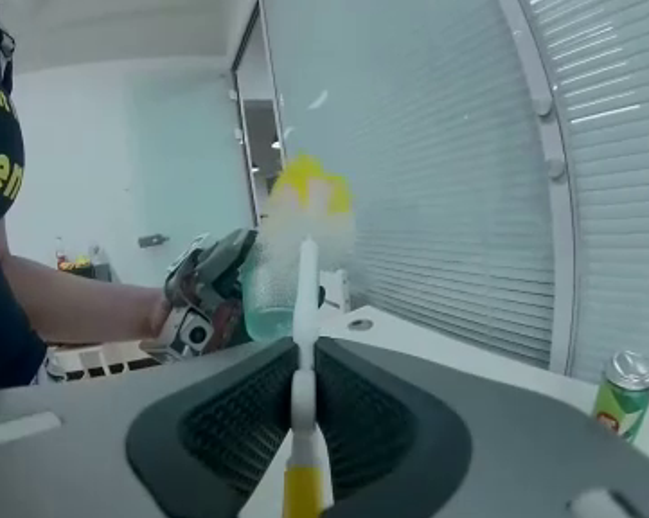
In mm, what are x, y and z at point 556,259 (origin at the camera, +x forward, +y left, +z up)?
(371, -378, -17)

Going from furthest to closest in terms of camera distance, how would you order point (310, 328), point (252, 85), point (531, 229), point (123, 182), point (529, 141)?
1. point (252, 85)
2. point (123, 182)
3. point (531, 229)
4. point (529, 141)
5. point (310, 328)

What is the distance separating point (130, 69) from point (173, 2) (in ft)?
2.72

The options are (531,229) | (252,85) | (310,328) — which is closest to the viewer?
(310,328)

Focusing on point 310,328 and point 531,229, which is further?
point 531,229

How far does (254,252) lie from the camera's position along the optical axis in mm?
216

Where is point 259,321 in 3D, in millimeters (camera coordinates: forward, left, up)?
(205, 49, -48)

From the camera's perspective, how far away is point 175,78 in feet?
5.64

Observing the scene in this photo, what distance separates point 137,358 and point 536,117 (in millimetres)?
2677

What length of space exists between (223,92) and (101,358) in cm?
233.8

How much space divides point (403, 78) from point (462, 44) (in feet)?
0.58

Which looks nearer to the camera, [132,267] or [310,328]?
[310,328]

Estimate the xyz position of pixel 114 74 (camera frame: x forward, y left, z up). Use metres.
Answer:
(1.478, 1.712, 1.414)

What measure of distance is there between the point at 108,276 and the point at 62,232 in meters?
0.50

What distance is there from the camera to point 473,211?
0.51 metres

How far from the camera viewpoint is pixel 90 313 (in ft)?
0.83

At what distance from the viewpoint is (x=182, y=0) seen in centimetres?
158.4

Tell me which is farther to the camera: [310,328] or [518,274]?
[518,274]

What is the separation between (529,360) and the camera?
47.5cm

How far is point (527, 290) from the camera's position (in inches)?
17.86

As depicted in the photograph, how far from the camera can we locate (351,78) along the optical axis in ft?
2.30

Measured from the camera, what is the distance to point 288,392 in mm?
109

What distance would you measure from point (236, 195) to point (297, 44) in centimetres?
143.3
